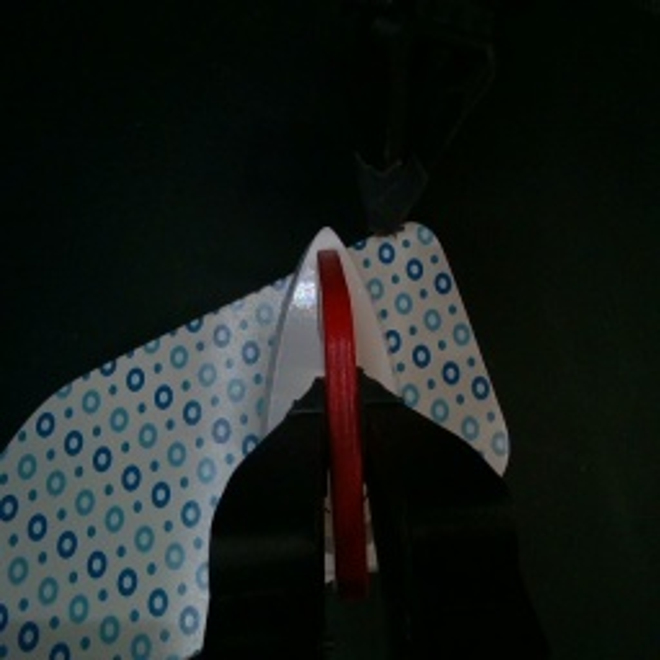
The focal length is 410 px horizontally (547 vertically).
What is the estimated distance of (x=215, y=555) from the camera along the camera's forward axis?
0.235ft

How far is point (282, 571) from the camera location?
2.81 inches

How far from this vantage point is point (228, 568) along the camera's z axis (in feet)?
0.23

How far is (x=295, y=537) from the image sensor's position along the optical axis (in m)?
0.07

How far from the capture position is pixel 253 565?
0.07 meters
